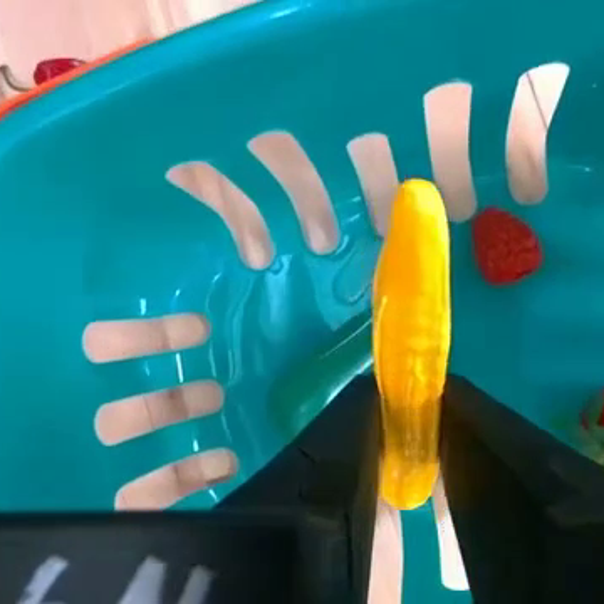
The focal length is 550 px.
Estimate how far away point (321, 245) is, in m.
0.208
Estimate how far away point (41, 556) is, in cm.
3.6
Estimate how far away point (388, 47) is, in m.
0.123
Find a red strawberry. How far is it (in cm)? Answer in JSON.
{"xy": [509, 259], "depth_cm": 19.0}
